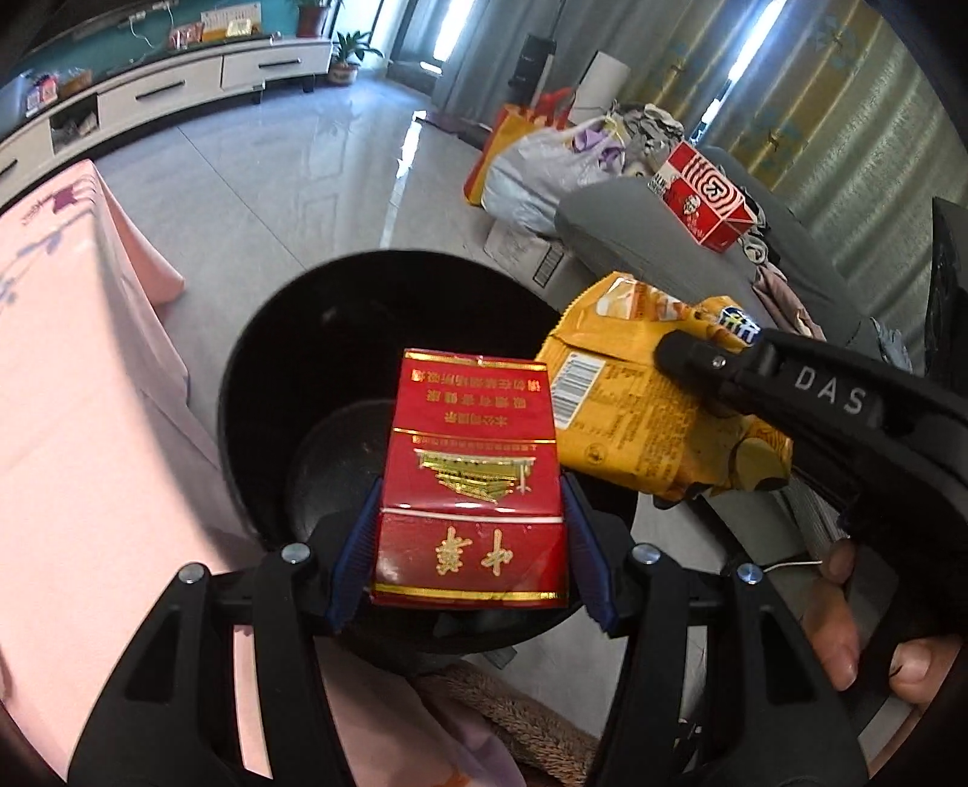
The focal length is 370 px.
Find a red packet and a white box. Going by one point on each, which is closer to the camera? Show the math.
Red packet: pixel (472, 525), depth ≈ 10.3 cm
White box: pixel (539, 263), depth ≈ 87.3 cm
Comparison: 10.3 < 87.3
Closer to the camera: red packet
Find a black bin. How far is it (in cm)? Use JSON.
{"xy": [314, 367], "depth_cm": 24.7}
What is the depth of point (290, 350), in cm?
20.0
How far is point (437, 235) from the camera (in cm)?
94.8
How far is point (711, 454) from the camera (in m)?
0.110
